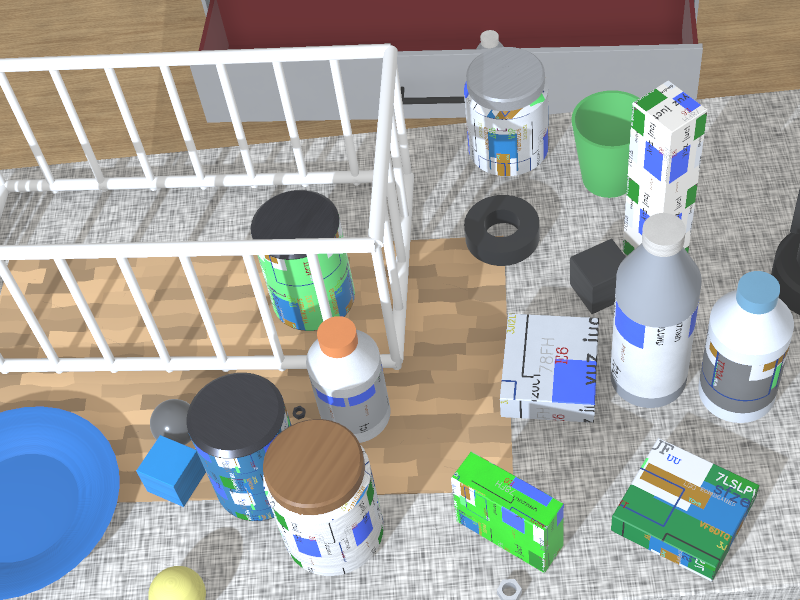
Q1. From this vantage point, how far off is the surface at (33, 77)? Round it.
A1. about 102 inches

Q2. From this vantage point, how far off is the box @ (550, 368)? Round it.
A2. about 41 inches

Q3. From this vantage point, how far off is the can @ (237, 438)? Round it.
A3. about 37 inches

Q4. From this vantage point, how far off is the jar @ (323, 497)? Round it.
A4. about 35 inches

